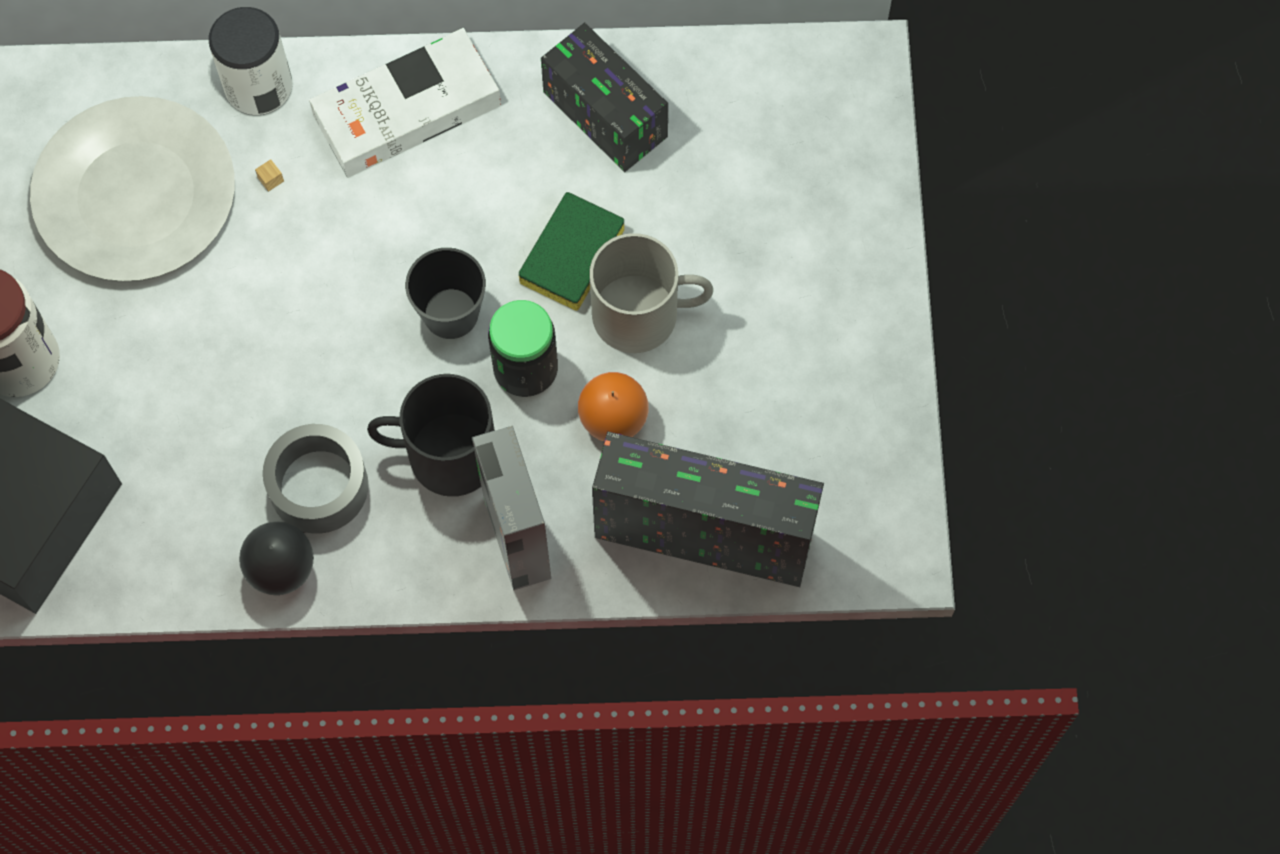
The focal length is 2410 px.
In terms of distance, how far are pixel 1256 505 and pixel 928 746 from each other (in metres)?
1.611

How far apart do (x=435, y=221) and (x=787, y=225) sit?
37.3 cm

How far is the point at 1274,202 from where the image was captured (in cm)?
355.3

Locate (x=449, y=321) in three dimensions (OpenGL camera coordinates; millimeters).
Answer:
(-192, 107, -2436)

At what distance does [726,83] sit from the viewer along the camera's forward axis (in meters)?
2.616

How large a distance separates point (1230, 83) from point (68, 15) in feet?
5.728

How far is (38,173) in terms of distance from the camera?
2.556 metres

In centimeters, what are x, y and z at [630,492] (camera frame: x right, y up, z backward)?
(-0.9, -6.2, -228.7)

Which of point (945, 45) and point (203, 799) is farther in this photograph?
point (945, 45)

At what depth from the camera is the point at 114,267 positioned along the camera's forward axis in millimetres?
2523

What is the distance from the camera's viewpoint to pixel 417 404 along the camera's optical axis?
7.909 ft

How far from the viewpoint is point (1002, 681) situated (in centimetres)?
330.2

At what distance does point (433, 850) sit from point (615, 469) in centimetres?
39.8

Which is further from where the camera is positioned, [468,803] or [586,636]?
[586,636]

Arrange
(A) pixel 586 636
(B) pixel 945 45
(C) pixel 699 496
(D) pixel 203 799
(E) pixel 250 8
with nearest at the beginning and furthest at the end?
(D) pixel 203 799 → (C) pixel 699 496 → (E) pixel 250 8 → (A) pixel 586 636 → (B) pixel 945 45

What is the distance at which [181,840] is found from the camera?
7.160 ft

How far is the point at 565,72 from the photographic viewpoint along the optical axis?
99.64 inches
